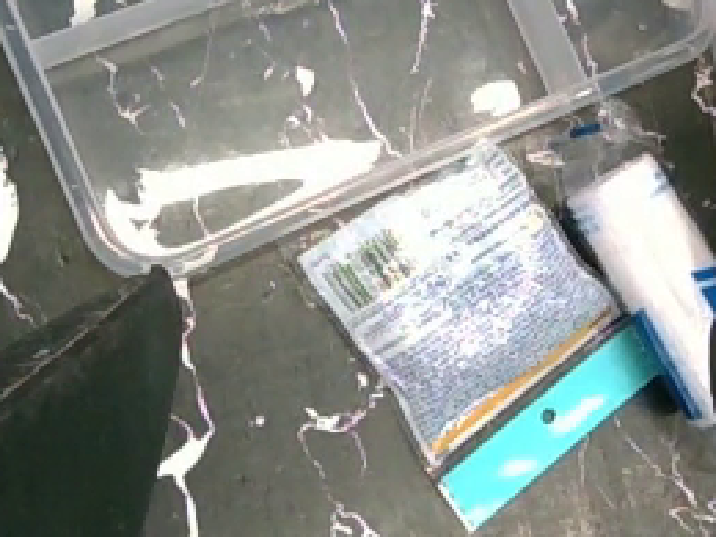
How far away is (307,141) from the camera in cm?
32.5

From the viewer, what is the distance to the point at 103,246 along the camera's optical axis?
12.31 inches

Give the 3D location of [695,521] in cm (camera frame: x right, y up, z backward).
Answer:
(10.7, -8.0, -34.0)

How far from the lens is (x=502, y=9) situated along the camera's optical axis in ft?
1.11

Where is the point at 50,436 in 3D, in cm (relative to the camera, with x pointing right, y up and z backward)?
(-2.9, -1.6, -10.9)

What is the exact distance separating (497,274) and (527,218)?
0.063ft

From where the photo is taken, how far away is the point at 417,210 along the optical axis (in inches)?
12.44

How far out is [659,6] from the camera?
1.141 ft

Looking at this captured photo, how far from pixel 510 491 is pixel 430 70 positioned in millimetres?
131

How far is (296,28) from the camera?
1.069ft

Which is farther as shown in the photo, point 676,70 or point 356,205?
point 676,70

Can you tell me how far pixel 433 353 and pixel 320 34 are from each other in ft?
0.34

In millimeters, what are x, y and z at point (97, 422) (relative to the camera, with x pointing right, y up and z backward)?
(-28, -17, -123)

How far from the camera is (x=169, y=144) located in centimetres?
31.8

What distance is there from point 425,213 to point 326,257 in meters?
0.03

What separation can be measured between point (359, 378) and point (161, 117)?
96mm

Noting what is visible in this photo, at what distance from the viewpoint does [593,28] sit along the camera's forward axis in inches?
13.52

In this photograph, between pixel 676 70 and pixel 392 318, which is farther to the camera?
pixel 676 70

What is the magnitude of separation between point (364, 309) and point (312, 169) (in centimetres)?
4.5

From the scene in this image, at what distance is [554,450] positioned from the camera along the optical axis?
332mm
